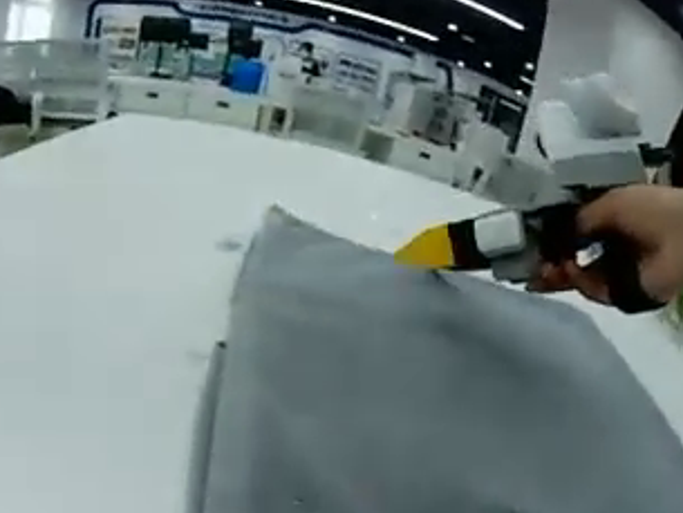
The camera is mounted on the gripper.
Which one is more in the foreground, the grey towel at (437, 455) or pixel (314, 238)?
the grey towel at (437, 455)

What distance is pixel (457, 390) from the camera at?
Looks like 25.1 centimeters.

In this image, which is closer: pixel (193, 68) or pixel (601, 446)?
Pixel (601, 446), it seems.

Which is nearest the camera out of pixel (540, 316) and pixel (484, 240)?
pixel (484, 240)

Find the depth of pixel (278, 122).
That's 280.5 centimeters.

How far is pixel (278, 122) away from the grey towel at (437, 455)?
About 278.8 centimeters.

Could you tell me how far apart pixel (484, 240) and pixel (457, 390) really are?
I get 10.6 centimeters.

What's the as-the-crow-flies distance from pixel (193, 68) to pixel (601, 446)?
About 590.9 centimeters.

